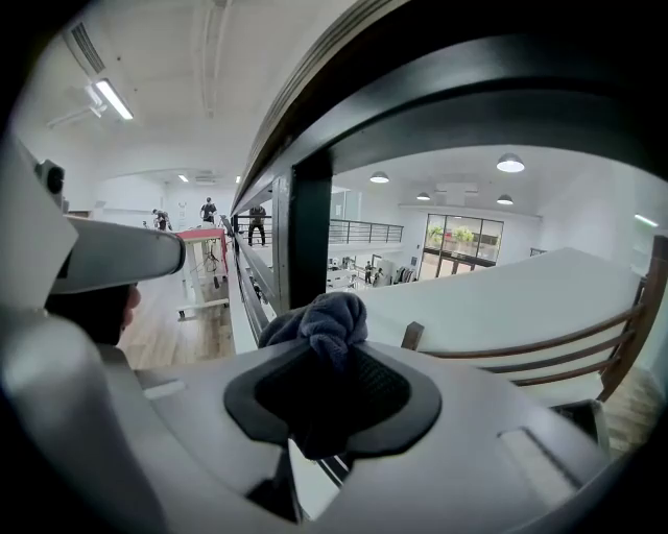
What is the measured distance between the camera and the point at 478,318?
1.026 meters

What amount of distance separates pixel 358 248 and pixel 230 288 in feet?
15.967

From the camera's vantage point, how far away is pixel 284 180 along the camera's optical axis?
0.390 ft

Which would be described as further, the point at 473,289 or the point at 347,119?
the point at 473,289

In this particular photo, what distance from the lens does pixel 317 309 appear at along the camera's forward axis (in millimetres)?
103

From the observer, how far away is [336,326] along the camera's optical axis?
3.86 inches

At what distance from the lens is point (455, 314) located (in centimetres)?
119.4

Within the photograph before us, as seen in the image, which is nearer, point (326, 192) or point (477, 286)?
point (326, 192)

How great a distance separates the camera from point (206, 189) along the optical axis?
18.956 feet

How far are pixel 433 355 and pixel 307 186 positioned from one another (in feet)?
6.083

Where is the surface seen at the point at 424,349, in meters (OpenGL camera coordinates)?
(0.932, -0.948, -1.443)

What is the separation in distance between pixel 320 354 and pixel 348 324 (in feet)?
0.085

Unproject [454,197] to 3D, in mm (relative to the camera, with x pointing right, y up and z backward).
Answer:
(3998, 2208, -4447)

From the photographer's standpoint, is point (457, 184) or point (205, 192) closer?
point (457, 184)

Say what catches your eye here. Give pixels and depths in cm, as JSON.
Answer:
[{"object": "cloth", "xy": [319, 323], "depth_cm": 9.8}]

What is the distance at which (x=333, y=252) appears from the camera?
5.334 metres

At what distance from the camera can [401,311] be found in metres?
1.671

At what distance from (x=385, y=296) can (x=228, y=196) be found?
8.153 meters
